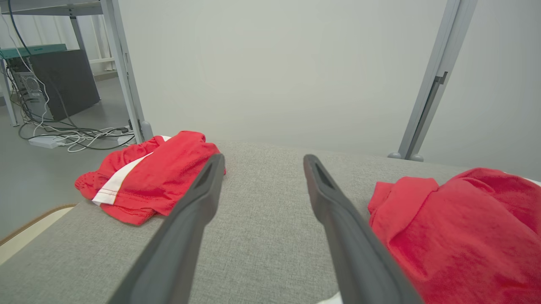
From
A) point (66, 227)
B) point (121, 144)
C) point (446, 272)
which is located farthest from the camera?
point (121, 144)

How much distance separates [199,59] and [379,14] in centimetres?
54.5

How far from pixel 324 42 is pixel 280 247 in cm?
55.9

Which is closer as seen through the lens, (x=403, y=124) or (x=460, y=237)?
(x=460, y=237)

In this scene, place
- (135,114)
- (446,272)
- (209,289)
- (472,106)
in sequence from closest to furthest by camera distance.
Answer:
(446,272) → (209,289) → (472,106) → (135,114)

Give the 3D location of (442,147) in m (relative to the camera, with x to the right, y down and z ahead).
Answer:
(0.544, 0.000, 0.638)

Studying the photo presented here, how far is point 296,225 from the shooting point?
241 mm

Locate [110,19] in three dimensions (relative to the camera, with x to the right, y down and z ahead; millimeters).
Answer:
(-576, -463, 712)

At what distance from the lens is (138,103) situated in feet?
2.71

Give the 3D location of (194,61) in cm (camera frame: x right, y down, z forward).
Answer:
(-25.4, -28.9, 68.9)

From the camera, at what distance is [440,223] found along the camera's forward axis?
0.17 m

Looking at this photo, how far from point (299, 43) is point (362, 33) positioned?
0.17 metres

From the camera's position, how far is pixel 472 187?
18.5 cm

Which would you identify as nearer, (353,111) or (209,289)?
(209,289)

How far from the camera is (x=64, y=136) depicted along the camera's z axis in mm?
1190

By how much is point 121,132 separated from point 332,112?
123.3 centimetres

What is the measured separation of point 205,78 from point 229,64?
0.347ft

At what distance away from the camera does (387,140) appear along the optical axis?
0.66 m

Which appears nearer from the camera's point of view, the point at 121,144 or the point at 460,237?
the point at 460,237

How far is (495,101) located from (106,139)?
1.71m

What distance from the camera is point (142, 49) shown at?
27.93 inches

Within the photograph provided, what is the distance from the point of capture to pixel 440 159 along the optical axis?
657 mm

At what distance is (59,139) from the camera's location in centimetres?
113.3
